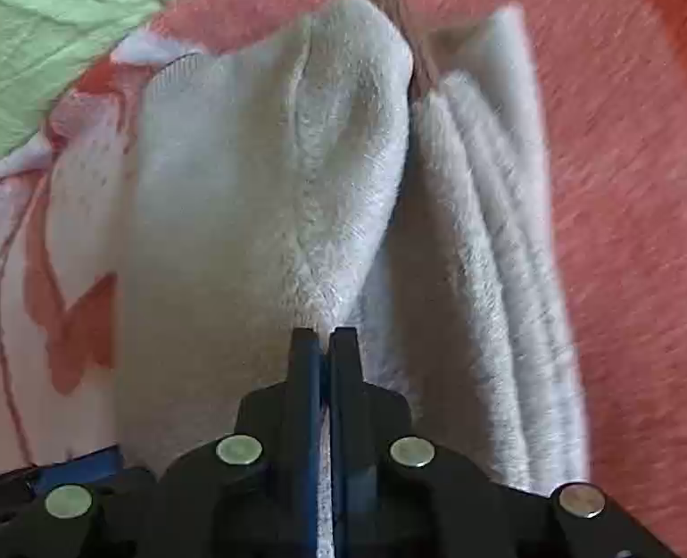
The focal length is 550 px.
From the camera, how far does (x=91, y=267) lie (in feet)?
1.254

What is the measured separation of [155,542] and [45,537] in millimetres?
17

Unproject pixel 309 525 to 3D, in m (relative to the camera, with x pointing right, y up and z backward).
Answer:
(-0.005, -0.037, -0.076)

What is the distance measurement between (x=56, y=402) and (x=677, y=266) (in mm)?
419

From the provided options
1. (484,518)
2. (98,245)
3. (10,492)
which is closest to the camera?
(484,518)

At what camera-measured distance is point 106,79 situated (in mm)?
400

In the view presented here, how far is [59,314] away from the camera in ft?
1.339

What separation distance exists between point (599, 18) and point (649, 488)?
183 mm

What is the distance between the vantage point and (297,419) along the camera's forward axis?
0.097 metres

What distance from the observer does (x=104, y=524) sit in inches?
2.85

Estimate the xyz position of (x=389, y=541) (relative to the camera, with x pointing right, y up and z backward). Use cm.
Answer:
(0.7, -3.8, -7.3)

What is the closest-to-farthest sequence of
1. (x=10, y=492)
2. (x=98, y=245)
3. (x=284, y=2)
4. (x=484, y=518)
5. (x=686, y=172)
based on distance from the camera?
(x=484, y=518) < (x=686, y=172) < (x=10, y=492) < (x=284, y=2) < (x=98, y=245)

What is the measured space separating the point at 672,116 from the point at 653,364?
90 millimetres

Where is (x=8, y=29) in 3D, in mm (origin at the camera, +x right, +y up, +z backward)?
(-264, 188, -341)

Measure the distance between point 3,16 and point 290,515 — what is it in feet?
1.387

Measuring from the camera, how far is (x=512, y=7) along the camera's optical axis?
22.2 cm

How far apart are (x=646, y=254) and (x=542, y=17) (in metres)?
0.116

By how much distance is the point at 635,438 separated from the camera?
0.161 metres

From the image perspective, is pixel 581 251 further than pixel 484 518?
Yes

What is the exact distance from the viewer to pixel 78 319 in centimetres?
39.0

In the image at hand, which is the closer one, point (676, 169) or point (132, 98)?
point (676, 169)

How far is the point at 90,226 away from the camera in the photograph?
1.270 feet
